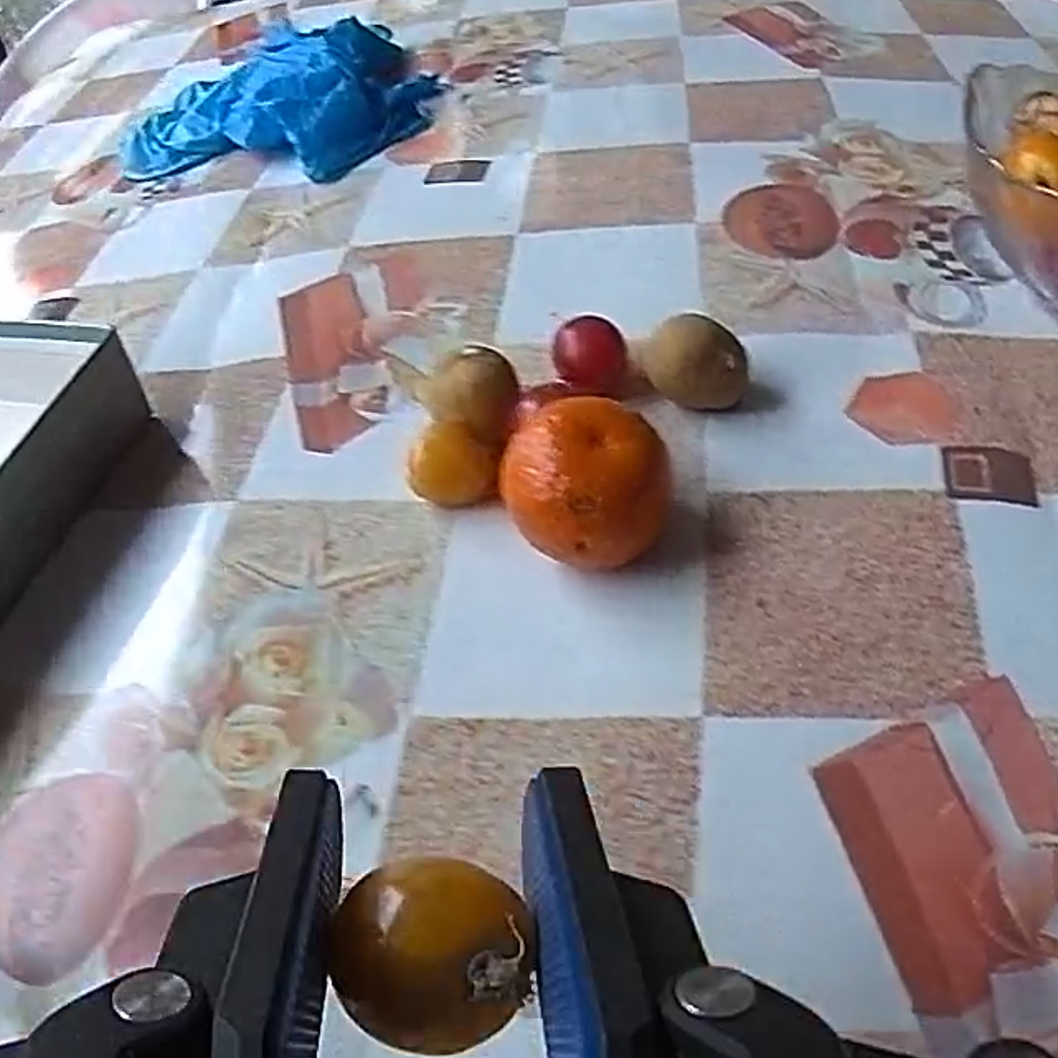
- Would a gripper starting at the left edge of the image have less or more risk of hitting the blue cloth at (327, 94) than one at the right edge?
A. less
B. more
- B.
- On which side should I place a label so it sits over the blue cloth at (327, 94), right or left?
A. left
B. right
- A.
